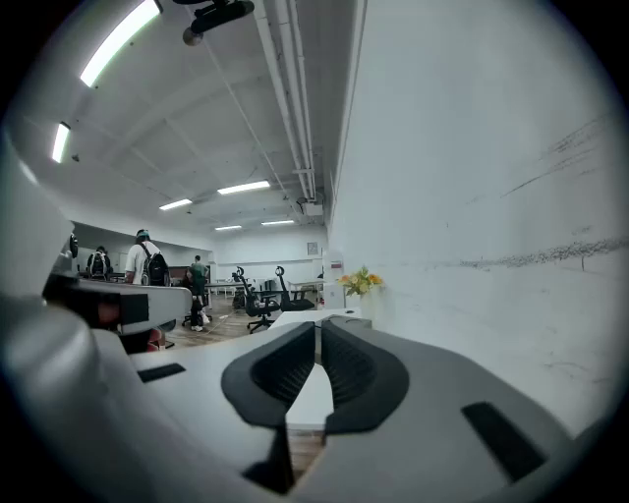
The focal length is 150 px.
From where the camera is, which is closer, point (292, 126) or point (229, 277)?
point (292, 126)

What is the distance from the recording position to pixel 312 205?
409.2 cm

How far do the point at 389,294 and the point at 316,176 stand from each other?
143.62 inches

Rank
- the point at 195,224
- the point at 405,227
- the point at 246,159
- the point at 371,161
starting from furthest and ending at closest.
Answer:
the point at 195,224 → the point at 246,159 → the point at 371,161 → the point at 405,227

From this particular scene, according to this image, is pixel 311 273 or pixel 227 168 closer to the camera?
pixel 227 168

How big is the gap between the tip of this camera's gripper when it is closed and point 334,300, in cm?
197.4

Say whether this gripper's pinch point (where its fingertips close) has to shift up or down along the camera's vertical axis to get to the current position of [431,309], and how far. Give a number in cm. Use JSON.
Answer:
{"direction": "down", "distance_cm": 10.1}

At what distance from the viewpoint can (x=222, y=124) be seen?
171.3cm

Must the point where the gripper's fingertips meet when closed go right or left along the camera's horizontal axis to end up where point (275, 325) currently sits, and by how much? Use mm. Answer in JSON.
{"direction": "left", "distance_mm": 244}

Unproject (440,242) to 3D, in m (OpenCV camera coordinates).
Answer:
(0.277, -0.017, 0.283)

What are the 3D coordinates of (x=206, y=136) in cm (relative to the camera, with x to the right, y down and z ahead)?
(-194.8, -197.9, 183.8)

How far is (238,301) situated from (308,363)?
452.3 centimetres

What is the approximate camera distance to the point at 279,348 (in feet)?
0.230

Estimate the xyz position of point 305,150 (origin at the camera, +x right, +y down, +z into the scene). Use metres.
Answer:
(-0.209, -1.493, 1.997)

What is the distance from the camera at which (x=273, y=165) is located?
2901 millimetres

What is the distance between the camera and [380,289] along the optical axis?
0.687 m

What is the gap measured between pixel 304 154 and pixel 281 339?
2525mm

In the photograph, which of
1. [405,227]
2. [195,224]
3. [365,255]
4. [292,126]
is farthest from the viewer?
[195,224]

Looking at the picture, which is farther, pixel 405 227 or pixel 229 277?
pixel 229 277

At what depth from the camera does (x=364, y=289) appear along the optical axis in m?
0.660

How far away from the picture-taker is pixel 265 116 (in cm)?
175.2

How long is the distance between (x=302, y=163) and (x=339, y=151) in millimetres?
1117

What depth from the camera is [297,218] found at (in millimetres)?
5091

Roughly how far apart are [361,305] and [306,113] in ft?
6.493

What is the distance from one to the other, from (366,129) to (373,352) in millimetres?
949

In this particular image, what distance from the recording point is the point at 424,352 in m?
0.053

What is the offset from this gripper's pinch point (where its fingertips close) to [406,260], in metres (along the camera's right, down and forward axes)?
(0.294, -0.016, 0.341)
